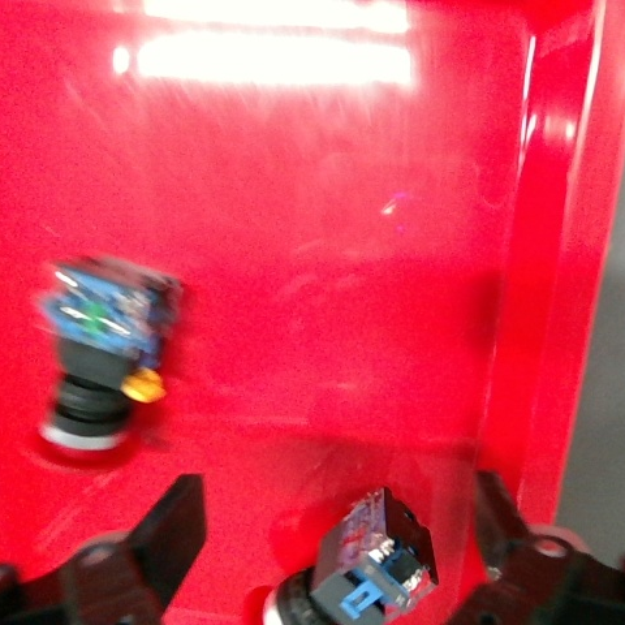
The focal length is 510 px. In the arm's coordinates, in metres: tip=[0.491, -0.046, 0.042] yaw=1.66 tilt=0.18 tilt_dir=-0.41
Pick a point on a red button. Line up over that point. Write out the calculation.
Red button: at (369, 567)
Where the gripper would land: (356, 443)
Offset right in the image ≈ 0.008 m
Offset up in the image ≈ -0.023 m
Image right, in the arm's axes = (cos(yaw), sin(yaw)) = (cos(1.66), sin(1.66)) = (-0.089, 0.996)
Image up, in the arm's axes = (-sin(yaw), cos(yaw)) = (-0.996, -0.089)
Move = offset right × image right + offset up × image up = 0.008 × (-0.089, 0.996) + (-0.023) × (-0.996, -0.089) = (0.022, 0.010) m
Goal = tip + move = (0.491, -0.046) + (0.022, 0.010) = (0.513, -0.036) m
Length of the move = √(0.022² + 0.010²) = 0.024 m
Already lined up (within 0.02 m)? 0.024 ≥ 0.02, so no
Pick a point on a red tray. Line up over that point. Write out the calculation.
Red tray: at (344, 195)
Where the gripper would land: (356, 443)
Offset right in the image ≈ -0.002 m
Offset up in the image ≈ 0.100 m
Image right, in the arm's axes = (cos(yaw), sin(yaw)) = (cos(1.66), sin(1.66)) = (-0.089, 0.996)
Image up, in the arm's axes = (-sin(yaw), cos(yaw)) = (-0.996, -0.089)
Move = offset right × image right + offset up × image up = -0.002 × (-0.089, 0.996) + 0.100 × (-0.996, -0.089) = (-0.099, -0.011) m
Goal = tip + move = (0.491, -0.046) + (-0.099, -0.011) = (0.392, -0.057) m
Length of the move = √((-0.099)² + (-0.011)²) = 0.100 m
Already lined up (within 0.02 m)? 0.100 ≥ 0.02, so no
